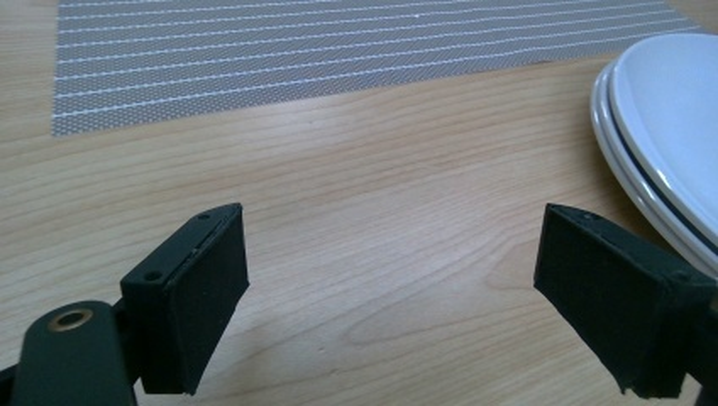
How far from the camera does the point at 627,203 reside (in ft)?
0.588

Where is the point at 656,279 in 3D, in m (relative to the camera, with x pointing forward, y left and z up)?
(0.062, -0.051, -0.013)

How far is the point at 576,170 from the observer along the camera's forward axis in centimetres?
18.8

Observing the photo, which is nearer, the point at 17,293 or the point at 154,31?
the point at 17,293

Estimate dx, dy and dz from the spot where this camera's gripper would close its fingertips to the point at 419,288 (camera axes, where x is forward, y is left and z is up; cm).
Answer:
(2.6, -1.3, -2.6)

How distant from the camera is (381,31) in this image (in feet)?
0.759

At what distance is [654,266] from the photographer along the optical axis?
0.065 metres

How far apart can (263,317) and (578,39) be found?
289 millimetres

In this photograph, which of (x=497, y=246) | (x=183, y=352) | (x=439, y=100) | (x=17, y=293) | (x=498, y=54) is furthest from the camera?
(x=498, y=54)

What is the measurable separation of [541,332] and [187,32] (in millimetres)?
226

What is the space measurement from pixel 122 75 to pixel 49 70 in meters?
0.031

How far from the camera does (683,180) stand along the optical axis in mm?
181

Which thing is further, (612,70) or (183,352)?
(612,70)

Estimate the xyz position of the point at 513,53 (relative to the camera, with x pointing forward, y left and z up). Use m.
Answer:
(0.241, -0.104, 0.099)

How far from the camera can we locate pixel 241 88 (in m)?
0.183

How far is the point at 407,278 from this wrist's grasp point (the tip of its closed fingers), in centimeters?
3.6

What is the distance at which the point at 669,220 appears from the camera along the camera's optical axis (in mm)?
144

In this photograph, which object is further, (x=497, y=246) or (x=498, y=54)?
(x=498, y=54)

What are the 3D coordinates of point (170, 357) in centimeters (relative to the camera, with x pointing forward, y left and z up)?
(6.5, 3.3, -2.8)

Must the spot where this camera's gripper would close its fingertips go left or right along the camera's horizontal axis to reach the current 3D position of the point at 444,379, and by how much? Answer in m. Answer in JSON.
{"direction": "right", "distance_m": 0.018}

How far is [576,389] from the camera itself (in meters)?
0.126

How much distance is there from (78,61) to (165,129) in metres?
0.063

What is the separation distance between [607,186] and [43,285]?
0.794 feet

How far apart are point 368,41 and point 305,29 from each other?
38 mm

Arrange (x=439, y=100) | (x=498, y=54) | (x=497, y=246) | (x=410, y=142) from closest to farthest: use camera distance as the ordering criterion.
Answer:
1. (x=497, y=246)
2. (x=410, y=142)
3. (x=439, y=100)
4. (x=498, y=54)

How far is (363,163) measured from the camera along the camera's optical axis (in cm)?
16.8

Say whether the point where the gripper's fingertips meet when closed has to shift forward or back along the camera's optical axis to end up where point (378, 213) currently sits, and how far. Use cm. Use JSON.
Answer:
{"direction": "forward", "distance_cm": 4.1}
